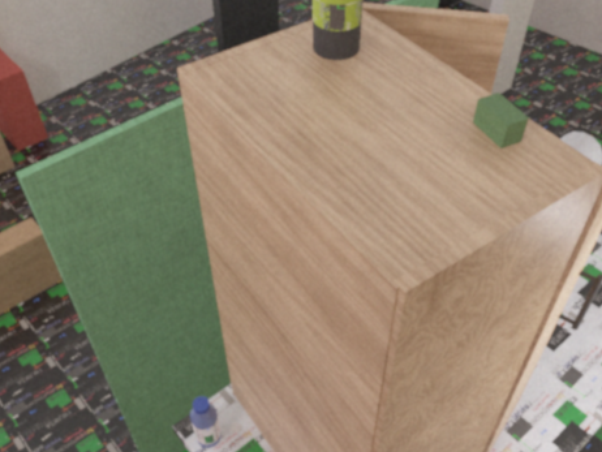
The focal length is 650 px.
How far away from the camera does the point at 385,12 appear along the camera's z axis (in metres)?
0.899

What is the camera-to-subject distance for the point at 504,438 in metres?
1.270

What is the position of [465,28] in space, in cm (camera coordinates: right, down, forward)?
(22.6, -27.1, 89.4)

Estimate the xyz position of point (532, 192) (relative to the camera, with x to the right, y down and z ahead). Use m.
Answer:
(0.229, -0.034, 0.642)

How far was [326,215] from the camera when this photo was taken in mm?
622

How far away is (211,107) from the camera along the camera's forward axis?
2.452 feet

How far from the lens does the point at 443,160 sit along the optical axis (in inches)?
26.61

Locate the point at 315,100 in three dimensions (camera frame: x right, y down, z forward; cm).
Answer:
(1.7, -14.3, 75.0)

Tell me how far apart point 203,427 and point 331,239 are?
2.334 ft

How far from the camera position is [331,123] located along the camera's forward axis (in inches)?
28.40

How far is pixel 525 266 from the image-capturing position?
69.1cm

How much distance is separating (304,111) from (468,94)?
193mm

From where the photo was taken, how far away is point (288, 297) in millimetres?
804

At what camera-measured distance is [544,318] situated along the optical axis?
0.852 meters
